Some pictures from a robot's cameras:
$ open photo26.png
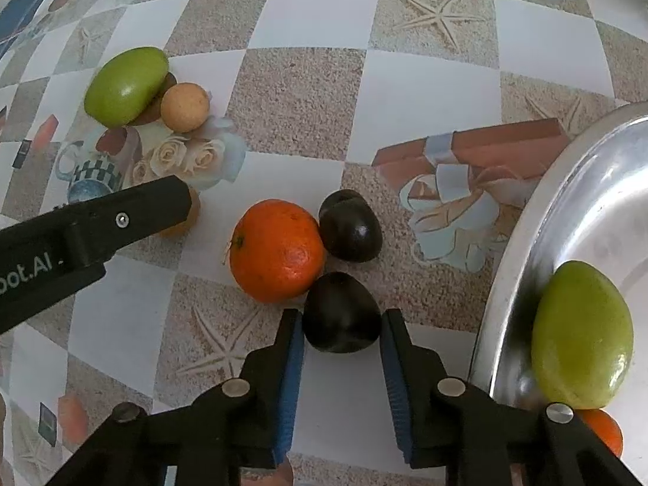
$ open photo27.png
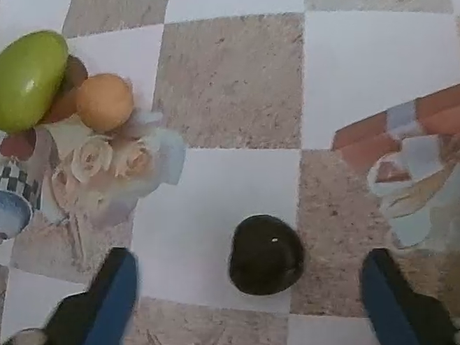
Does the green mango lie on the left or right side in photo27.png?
Left.
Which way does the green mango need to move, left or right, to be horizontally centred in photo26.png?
Left.
